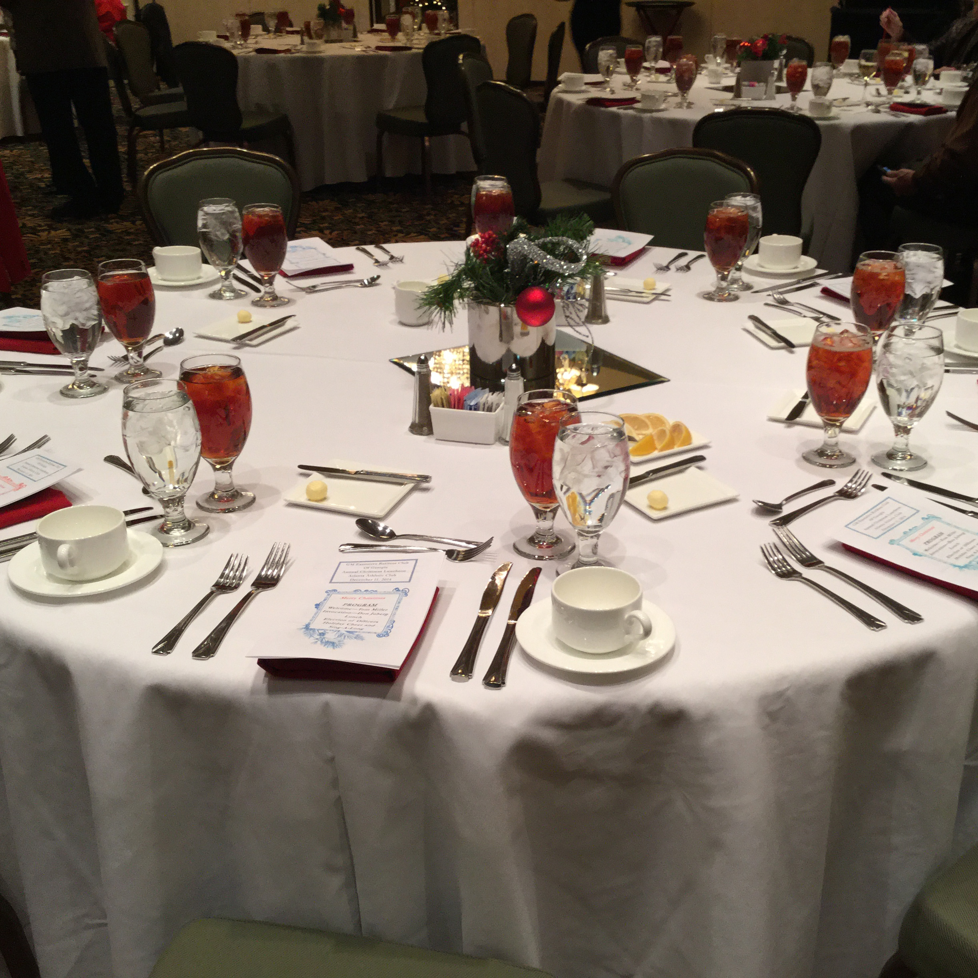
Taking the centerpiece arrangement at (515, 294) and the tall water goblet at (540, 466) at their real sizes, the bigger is the centerpiece arrangement.
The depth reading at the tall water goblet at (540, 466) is 1.51 meters.
